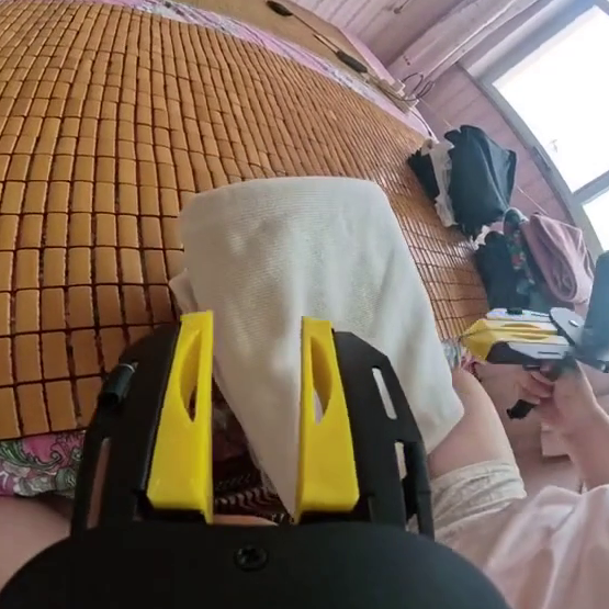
Say which is more distant from the camera: the spot at pixel (188,149) or the spot at pixel (31,263).
spot at pixel (188,149)
How far apart, point to point, are the spot at pixel (0,257) and the spot at pixel (188,149)? In mm, please. No need to be exact. Digits only.
281
Given the spot at pixel (85,92) and the spot at pixel (31,511), return the one farther from the camera.
spot at pixel (85,92)
From the camera's point of view, is the spot at pixel (58,162) or the spot at pixel (0,257) farther away?
spot at pixel (58,162)
The spot at pixel (17,356) — depth? In mm, please. No need to be exact. Digits only.
174
